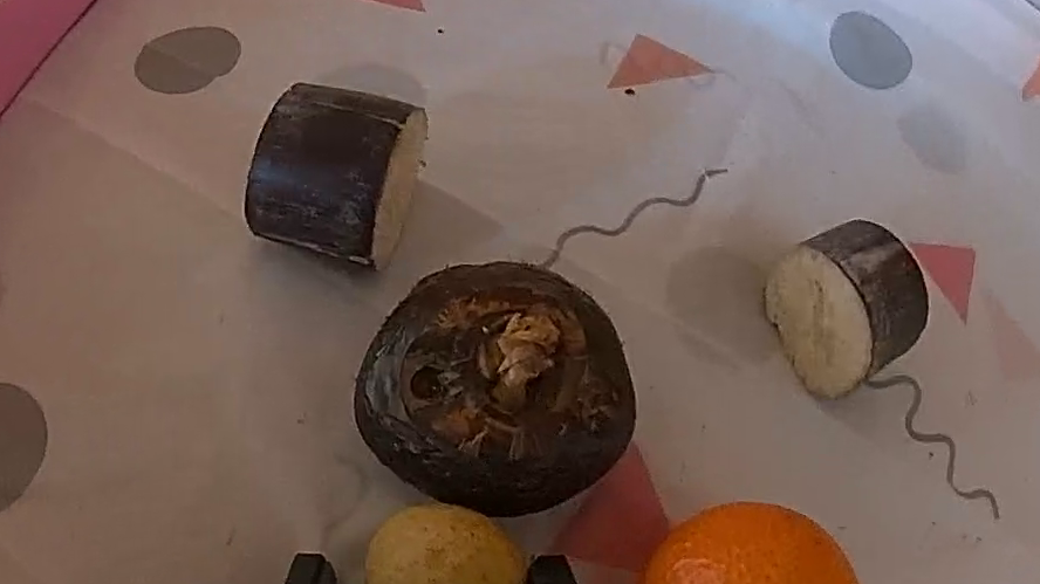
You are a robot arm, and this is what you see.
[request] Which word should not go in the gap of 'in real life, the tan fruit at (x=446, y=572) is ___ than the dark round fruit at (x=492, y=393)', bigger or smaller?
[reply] bigger
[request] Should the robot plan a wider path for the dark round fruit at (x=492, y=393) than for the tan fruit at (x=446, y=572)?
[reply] yes
